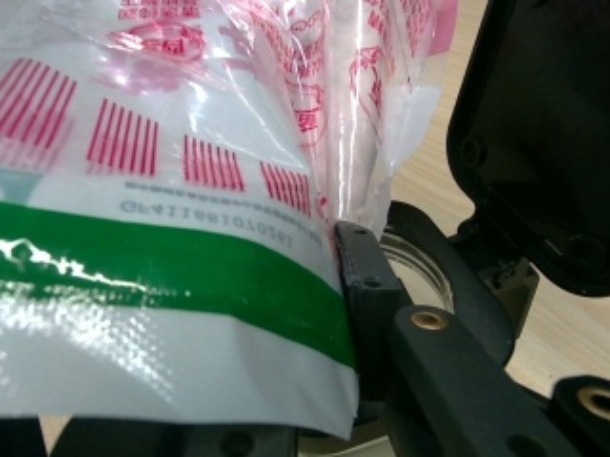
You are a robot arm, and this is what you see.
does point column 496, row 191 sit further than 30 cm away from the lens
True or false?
False

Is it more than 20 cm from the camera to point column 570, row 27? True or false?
False

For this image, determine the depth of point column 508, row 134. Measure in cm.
12.2

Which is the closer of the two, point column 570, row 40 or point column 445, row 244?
point column 570, row 40

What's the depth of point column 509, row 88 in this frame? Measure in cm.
11.8

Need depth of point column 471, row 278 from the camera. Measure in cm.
12.0

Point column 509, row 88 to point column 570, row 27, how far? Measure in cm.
2.2

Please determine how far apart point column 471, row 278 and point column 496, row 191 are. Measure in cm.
3.0

